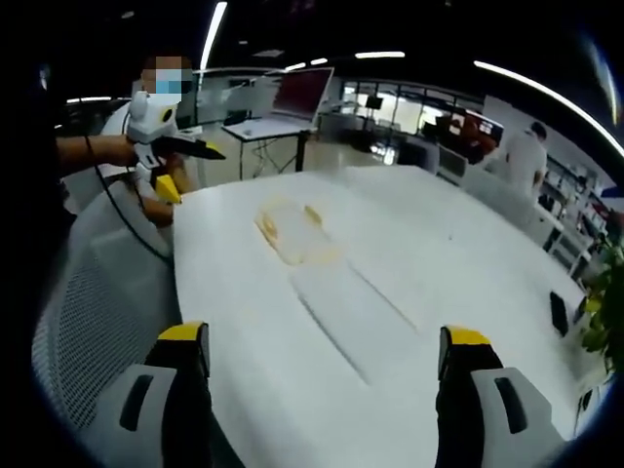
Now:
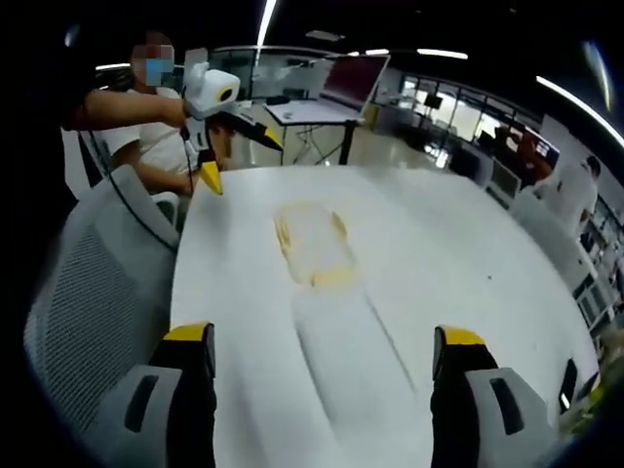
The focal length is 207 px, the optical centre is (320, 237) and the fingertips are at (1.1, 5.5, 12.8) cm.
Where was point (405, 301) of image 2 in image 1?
[387, 267]
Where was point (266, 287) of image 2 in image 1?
[264, 272]
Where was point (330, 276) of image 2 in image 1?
[316, 255]
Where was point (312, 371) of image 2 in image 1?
[325, 331]
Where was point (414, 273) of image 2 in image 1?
[387, 245]
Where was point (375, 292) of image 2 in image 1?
[359, 262]
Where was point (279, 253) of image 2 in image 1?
[266, 244]
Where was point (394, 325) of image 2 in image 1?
[384, 286]
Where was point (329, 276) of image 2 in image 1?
[316, 255]
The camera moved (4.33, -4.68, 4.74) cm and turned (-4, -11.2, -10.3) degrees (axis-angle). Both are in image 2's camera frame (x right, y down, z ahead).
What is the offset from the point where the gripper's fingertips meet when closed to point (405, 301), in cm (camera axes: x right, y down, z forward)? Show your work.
In image 1: (387, 267)
Lens distortion: too large to triangulate
Depth ≈ 28.3 cm
Right of the camera ≈ 12.7 cm
Down from the camera ≈ 9.8 cm
Offset = (right, down, depth) − fingertips = (12.7, 9.8, 28.3) − (1.1, 5.5, 12.8) = (11.6, 4.3, 15.5) cm
Between the fingers? no
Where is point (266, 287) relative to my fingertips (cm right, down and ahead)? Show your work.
In image 1: (264, 272)
Lens distortion: small
Without the rotation = (264, 272) rotated by (4, 11.2, 10.3) degrees = (302, 250)
Disparity in y = 250 − 287 = -37 px
Pixels from centre = 250 − 237 = 13 px
Depth = (focal length × move down − pixels from centre × move ahead) ÷ disparity = (207 × (-4.68) − 13 × 4.74) ÷ (-37) = (-968.76 − 61.62) ÷ (-37) = -1030.38 ÷ (-37) = 27.8 cm
Right of the camera ≈ -7.6 cm
Down from the camera ≈ 7.0 cm
Offset = (right, down, depth) − fingertips = (-7.6, 7.0, 27.8) − (1.1, 5.5, 12.8) = (-8.7, 1.5, 15.0) cm
Between the fingers? no
